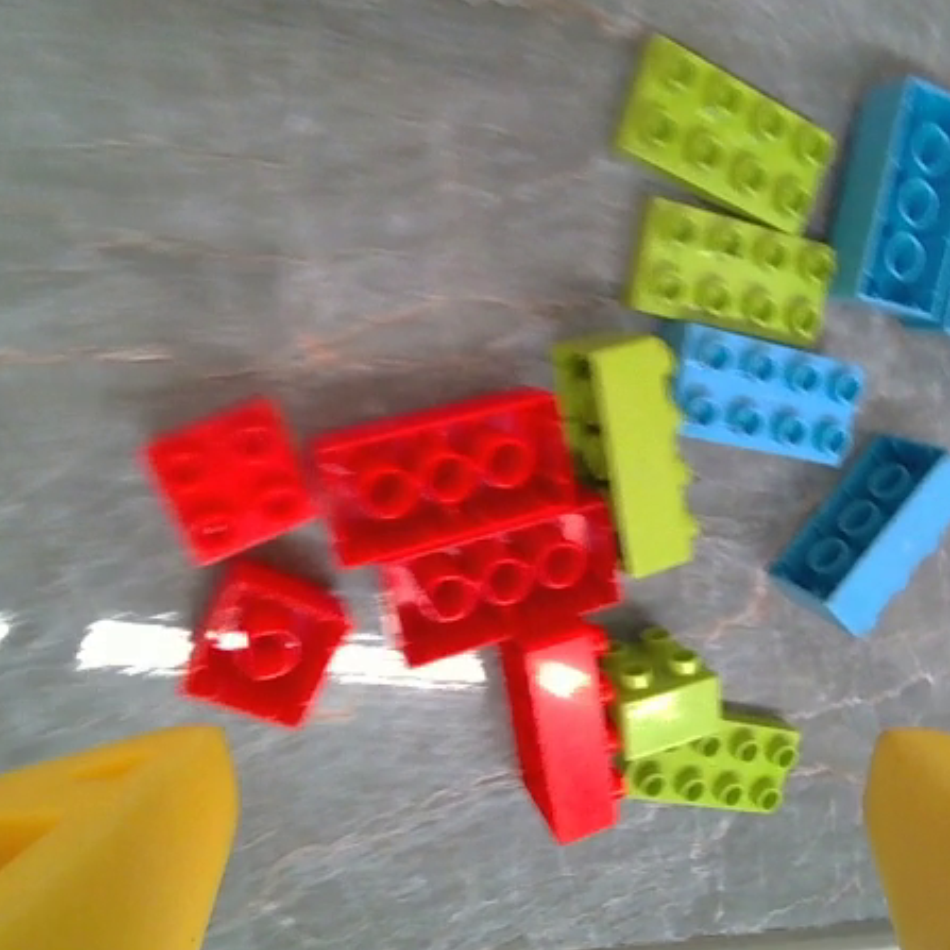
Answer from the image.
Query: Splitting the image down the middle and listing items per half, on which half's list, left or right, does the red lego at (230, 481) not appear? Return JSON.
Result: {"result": "right"}
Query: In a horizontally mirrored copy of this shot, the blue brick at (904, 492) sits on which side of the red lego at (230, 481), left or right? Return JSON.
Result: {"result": "left"}
